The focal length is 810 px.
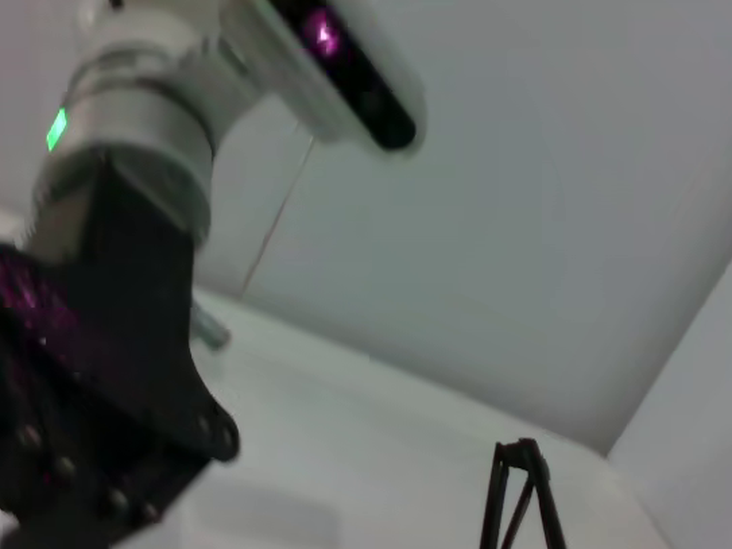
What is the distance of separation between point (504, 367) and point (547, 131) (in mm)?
250

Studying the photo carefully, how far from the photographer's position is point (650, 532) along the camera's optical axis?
751 mm

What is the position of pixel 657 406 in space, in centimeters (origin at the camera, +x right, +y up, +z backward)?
(29.8, -13.6, -83.5)

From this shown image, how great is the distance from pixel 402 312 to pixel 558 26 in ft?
0.97

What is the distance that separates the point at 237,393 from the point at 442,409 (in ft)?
0.79

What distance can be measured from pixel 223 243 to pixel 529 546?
0.36 meters

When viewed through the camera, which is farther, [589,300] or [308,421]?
[589,300]

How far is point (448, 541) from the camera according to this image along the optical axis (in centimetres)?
54.9

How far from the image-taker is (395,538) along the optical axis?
0.52 metres

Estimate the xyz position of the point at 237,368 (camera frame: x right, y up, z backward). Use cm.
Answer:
(-9.8, -7.2, -62.6)

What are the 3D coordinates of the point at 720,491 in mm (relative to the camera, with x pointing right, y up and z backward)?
(309, -189, -710)

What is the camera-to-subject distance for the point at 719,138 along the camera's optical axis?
774mm

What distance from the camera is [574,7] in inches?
27.40

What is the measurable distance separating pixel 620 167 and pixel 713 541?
0.34m

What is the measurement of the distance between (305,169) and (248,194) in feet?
0.18

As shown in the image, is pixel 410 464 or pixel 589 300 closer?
pixel 410 464

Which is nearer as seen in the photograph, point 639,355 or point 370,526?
point 370,526

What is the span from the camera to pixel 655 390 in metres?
0.85

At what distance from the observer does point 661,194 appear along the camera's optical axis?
79.0 cm

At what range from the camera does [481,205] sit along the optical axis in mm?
761

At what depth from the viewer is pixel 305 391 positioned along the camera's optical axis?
25.31 inches
